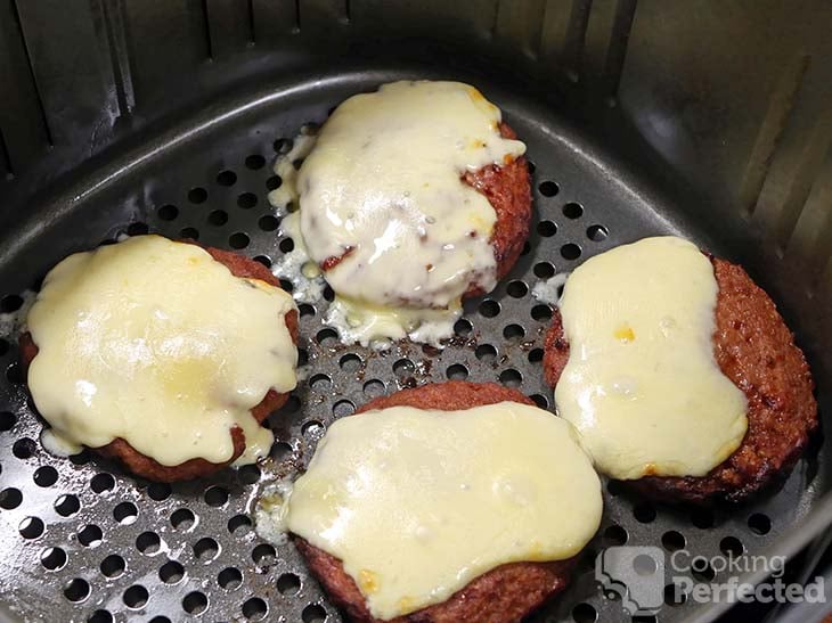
camera-to-hamburger patty @ (236, 432) distance: 62.1cm.
viewer distance to the melted cheese slice @ (157, 352): 62.4cm.
pixel (241, 6) range from camera: 70.3cm.
3D dist the melted cheese slice @ (157, 352) to the hamburger patty @ (236, 432): 3.8cm.
distance camera to pixel (612, 527): 62.9cm.
pixel (749, 354) camera distance: 63.8cm.
depth at pixel (250, 441): 63.0cm.
